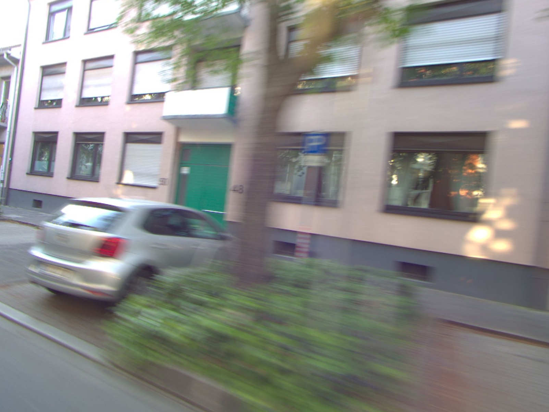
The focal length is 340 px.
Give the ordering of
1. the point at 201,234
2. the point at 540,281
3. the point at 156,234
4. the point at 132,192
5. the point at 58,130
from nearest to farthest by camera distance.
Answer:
the point at 156,234
the point at 201,234
the point at 540,281
the point at 132,192
the point at 58,130

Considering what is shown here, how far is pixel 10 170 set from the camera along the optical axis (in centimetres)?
1638

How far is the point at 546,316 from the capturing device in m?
6.54

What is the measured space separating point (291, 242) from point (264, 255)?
21.2 feet

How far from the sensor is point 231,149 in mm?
11001

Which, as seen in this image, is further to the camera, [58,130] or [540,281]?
[58,130]

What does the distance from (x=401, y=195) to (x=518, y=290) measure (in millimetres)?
3194

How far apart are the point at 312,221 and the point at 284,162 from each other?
20.2ft

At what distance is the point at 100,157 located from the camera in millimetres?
15912

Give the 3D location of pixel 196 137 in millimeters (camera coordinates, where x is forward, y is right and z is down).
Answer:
(11479, -2650, -2214)

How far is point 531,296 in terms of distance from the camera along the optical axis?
7.05 meters

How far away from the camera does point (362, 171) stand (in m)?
8.67

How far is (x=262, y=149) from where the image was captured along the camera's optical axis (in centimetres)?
311

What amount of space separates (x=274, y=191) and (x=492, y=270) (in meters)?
6.46

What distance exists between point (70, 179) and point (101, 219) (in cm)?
1213

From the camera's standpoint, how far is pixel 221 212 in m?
11.0

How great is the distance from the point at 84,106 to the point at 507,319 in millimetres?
15885

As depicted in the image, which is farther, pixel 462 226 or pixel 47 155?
pixel 47 155

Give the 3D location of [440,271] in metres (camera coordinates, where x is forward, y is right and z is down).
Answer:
(7.81, 3.80, 1.45)

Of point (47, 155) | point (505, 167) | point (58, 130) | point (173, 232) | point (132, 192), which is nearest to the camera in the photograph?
point (173, 232)

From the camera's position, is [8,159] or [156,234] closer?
[156,234]

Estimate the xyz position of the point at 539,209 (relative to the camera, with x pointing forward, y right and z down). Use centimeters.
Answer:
(707, 543, 7)

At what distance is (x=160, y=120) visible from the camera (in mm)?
12116
